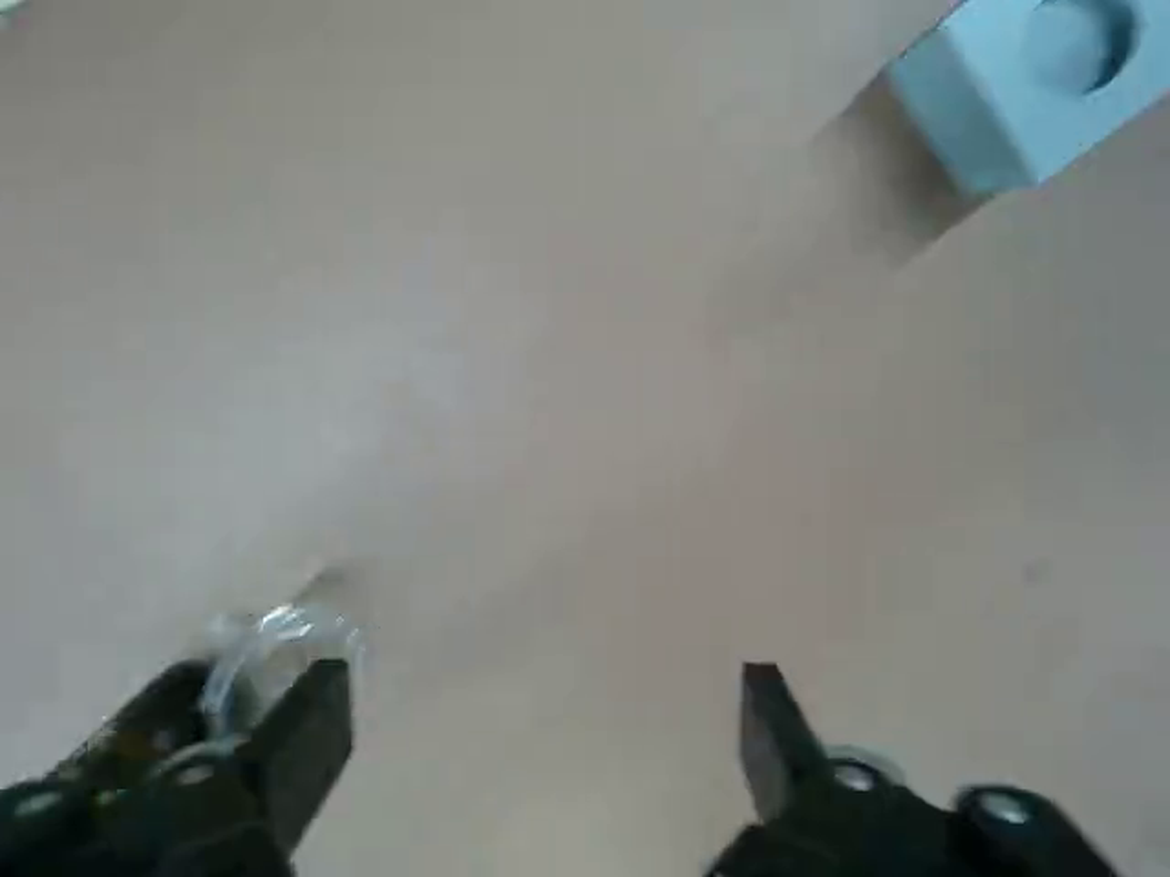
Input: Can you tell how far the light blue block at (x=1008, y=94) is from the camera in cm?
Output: The camera is 34.3 centimeters from the light blue block at (x=1008, y=94).
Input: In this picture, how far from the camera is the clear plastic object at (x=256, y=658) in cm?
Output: About 56.8 centimeters from the camera.
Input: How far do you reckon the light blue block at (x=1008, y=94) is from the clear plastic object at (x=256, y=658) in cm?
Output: About 62.6 centimeters.
